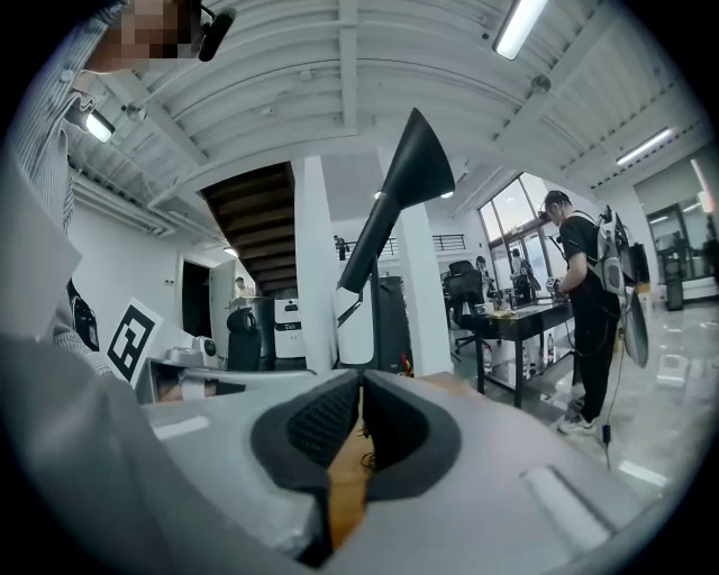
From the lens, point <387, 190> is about 0.2 meters away.
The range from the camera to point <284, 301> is 2.0 meters.
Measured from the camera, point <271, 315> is 2.2 meters away.
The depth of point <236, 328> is 1.0 meters.
